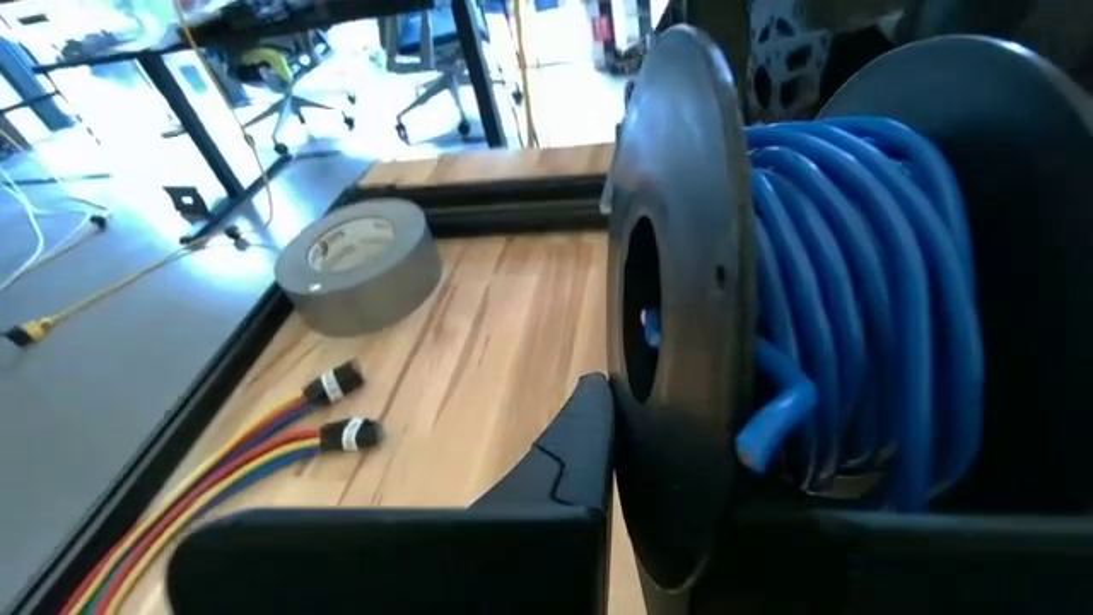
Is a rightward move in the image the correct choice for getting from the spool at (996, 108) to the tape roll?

no

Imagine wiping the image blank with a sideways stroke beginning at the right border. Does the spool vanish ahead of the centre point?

yes

